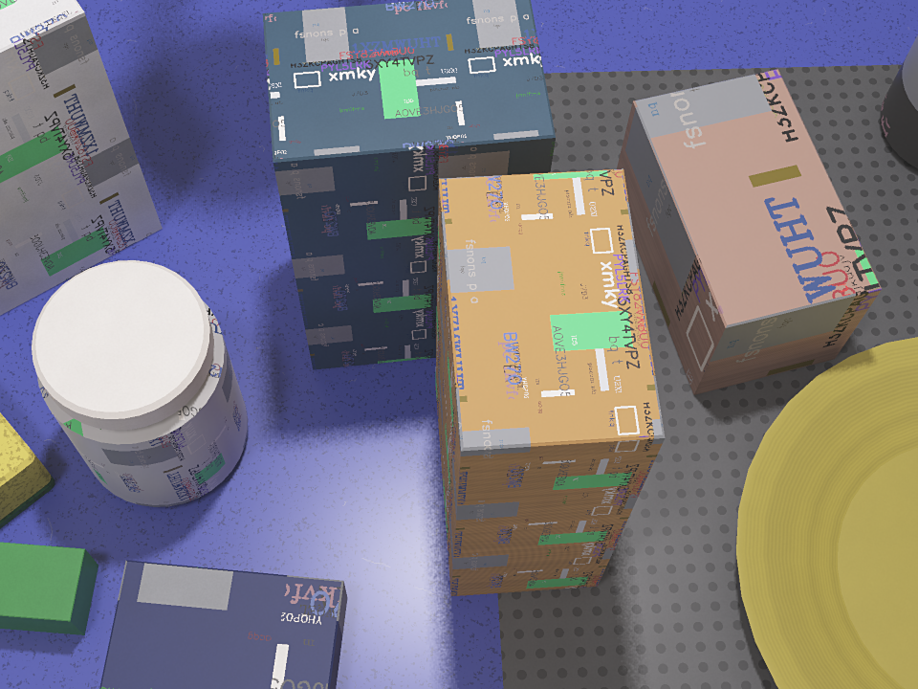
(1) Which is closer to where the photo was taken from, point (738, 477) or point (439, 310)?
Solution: point (439, 310)
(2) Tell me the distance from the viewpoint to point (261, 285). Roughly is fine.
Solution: 24 in
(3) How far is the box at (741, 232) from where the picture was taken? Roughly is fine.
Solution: 22 in
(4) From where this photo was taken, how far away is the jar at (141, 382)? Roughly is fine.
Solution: 19 in
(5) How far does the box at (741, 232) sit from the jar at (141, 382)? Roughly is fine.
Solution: 10 in
